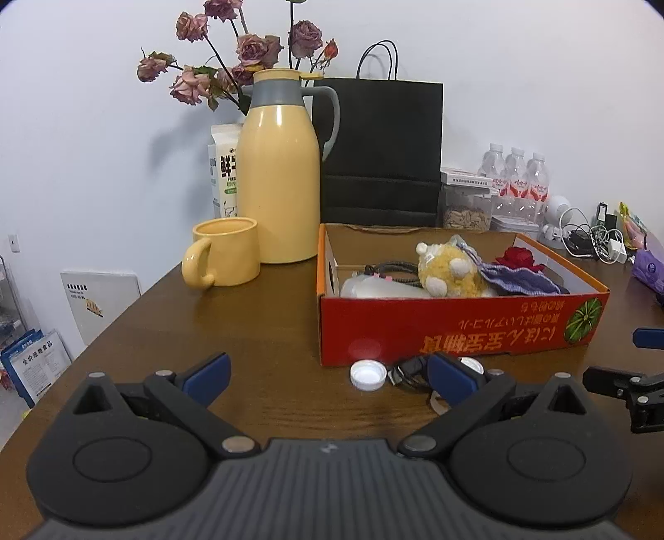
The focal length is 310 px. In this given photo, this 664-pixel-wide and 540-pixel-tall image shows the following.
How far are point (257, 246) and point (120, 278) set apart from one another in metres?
0.682

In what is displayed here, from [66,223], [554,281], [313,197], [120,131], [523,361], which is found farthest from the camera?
[66,223]

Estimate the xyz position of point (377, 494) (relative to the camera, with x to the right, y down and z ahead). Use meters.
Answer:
(0.008, 0.039, 0.045)

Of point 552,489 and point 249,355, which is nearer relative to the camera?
point 552,489

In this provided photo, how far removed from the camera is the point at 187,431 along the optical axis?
0.213 feet

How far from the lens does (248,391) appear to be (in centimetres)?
23.7

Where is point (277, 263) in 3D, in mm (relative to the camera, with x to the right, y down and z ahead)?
(-83, -22, 490)

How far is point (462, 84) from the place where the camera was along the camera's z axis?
0.568 meters

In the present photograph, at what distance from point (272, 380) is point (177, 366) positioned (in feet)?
0.308

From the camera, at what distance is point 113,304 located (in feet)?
2.850

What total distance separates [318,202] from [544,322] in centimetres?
38.0

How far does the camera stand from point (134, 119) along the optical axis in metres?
0.639

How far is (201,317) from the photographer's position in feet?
1.116

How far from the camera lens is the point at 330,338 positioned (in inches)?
9.84

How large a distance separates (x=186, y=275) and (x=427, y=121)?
1.615 ft

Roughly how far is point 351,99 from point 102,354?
57.5cm

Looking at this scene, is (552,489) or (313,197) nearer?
(552,489)

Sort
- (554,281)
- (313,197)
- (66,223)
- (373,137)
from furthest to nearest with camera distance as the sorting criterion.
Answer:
(66,223) > (373,137) > (313,197) > (554,281)

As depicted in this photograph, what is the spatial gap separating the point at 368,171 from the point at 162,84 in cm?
58.8

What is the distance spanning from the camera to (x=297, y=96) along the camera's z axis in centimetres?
42.5

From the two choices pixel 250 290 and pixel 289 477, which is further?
pixel 250 290

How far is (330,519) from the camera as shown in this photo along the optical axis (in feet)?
0.129

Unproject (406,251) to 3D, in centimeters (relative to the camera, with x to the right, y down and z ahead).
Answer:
(11.5, -3.9, 45.8)
